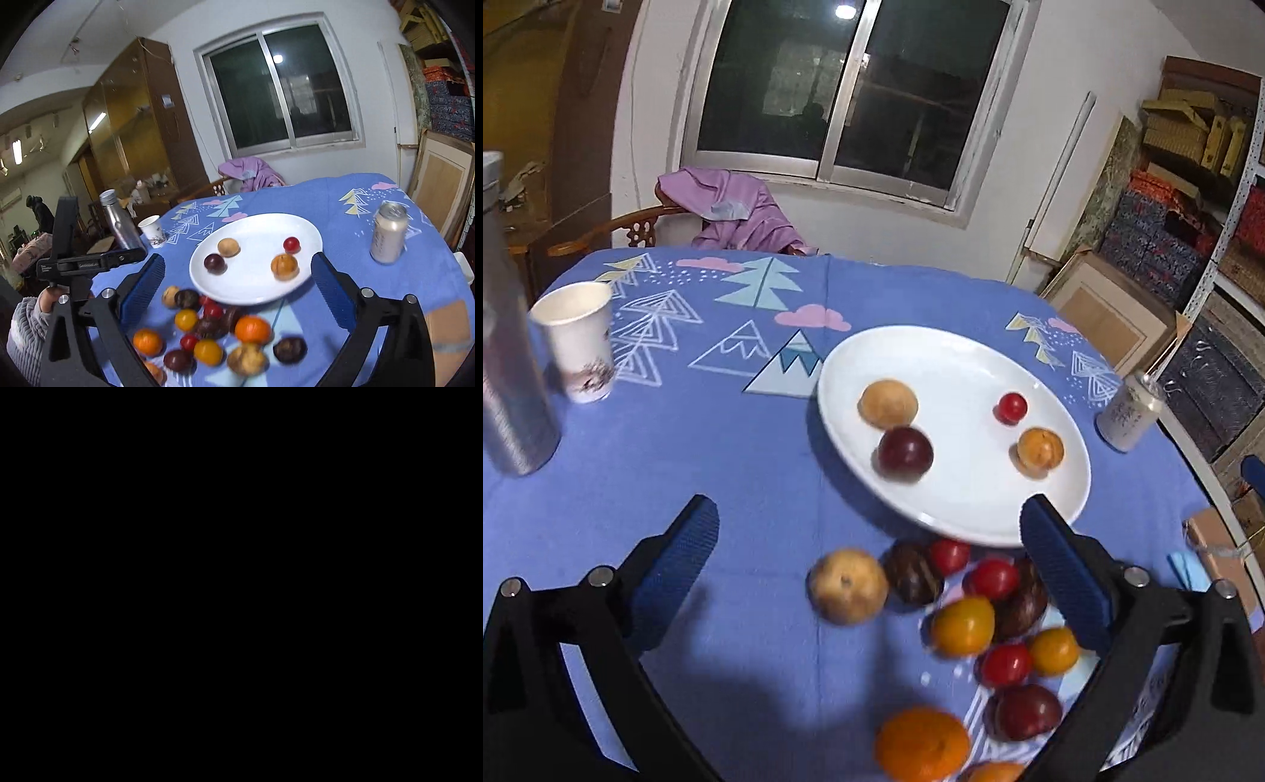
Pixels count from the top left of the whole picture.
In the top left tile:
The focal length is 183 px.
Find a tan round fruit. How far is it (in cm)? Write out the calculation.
Position in the image: (228, 247)
Endpoints: (223, 238), (233, 256)
Size in the image = √((233 - 223)² + (256 - 238)²) = 21 px
Physical size ≈ 4.3 cm
Distance from the camera = focal length · physical size / size in the image = 183 · 4.3 / 21 = 37.5 cm
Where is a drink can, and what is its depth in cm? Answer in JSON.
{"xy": [388, 235], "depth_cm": 20.8}
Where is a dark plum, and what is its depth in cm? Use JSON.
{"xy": [215, 262], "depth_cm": 32.5}
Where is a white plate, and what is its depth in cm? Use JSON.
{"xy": [256, 286], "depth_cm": 28.7}
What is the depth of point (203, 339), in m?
0.20
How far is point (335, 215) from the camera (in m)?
0.40
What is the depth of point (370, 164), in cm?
112.6
